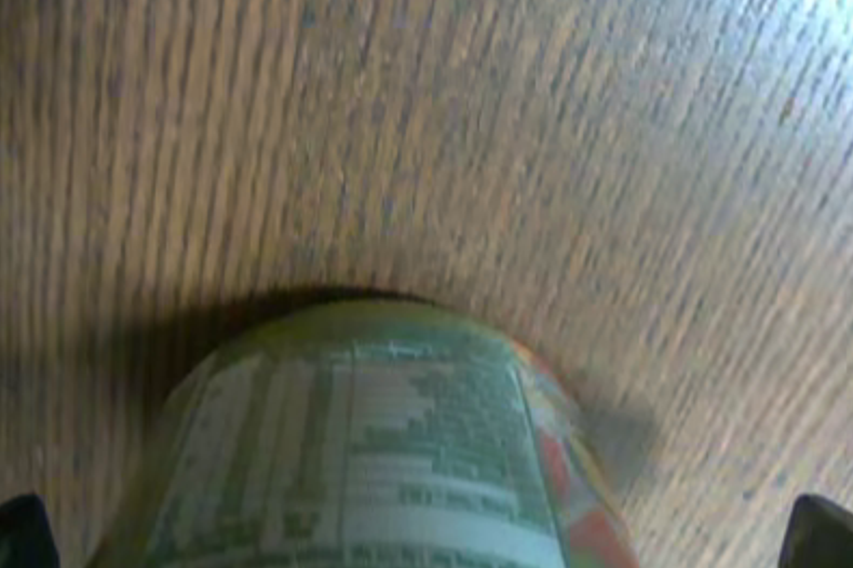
The move that takes the tool tip to the green-lidded jar, in its own frame, is 0.004 m to the left, 0.028 m up and 0.027 m back.
